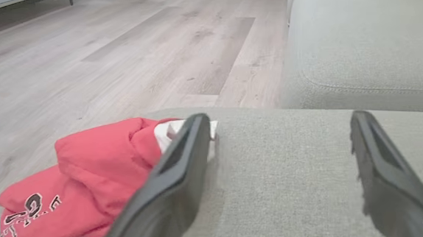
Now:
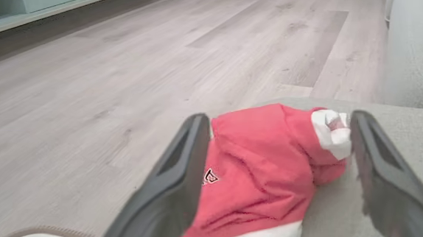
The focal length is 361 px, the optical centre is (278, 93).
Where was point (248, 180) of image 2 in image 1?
[89, 204]
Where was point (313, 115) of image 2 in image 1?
[158, 127]
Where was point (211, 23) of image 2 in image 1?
[110, 34]
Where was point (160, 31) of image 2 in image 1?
[51, 45]
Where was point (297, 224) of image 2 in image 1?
out of view
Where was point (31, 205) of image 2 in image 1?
out of view
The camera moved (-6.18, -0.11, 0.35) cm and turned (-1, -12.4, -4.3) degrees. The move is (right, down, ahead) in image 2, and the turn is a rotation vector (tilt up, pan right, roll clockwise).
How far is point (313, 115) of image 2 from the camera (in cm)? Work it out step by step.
In image 1: (158, 127)
Lens distortion: small
Corrected for the turn = (158, 127) rotated by (1, 12.4, 4.3) degrees = (238, 113)
Shift in x = 238 - 313 = -75 px
Pixels from centre = 238 - 278 = -40 px
Depth = (focal length * move right - pixels from centre * move ahead) / shift = (361 * (-6.18) - (-40) * 0.35) / (-75) = (-2230.98 - (-14)) / (-75) = -2216.98 / (-75) = 29.6 cm
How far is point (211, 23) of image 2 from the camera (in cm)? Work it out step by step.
In image 1: (110, 34)
Lens distortion: small
Corrected for the turn = (110, 34) rotated by (1, 12.4, 4.3) degrees = (202, 23)
Shift in x = 202 - 211 = -9 px, too small to triangulate
Depth ≈ 221.4 cm
